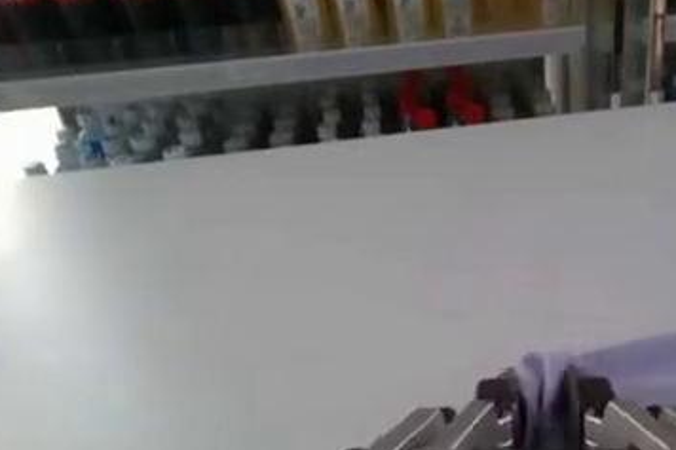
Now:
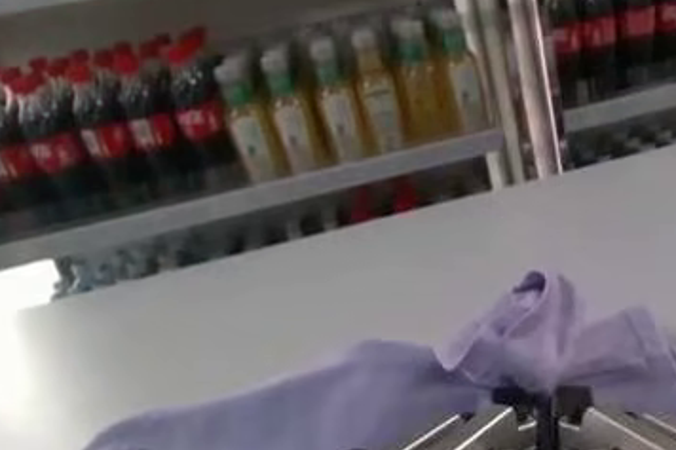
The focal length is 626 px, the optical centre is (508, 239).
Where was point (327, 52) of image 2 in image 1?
out of view
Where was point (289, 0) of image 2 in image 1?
out of view
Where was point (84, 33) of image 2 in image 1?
out of view
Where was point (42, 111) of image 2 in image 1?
out of view
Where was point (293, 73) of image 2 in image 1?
out of view
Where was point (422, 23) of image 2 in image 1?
out of view
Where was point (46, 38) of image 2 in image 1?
out of view
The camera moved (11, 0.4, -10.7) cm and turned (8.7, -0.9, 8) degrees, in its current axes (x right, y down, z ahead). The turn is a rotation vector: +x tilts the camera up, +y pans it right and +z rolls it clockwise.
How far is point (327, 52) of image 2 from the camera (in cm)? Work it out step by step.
Same point in image 1: out of view, so can't triangulate
Depth by eye ≈ 101.9 cm
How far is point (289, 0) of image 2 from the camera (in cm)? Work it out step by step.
Same point in image 1: out of view, so can't triangulate
Depth by eye ≈ 127.8 cm
